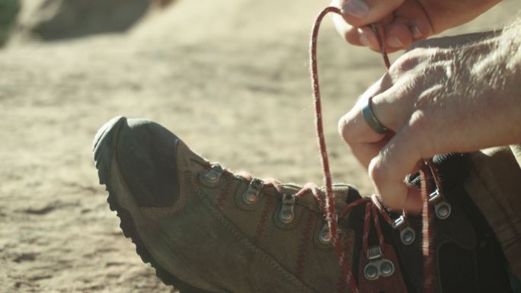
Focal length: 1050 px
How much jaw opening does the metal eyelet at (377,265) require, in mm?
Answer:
Around 20 mm across.
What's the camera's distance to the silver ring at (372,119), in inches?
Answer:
About 25.9 in from the camera.
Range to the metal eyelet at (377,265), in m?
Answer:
Roughly 0.724 m.
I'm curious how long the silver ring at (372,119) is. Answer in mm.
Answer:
My estimate is 21 mm.
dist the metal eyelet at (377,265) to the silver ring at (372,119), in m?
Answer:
Best guess: 0.120 m.
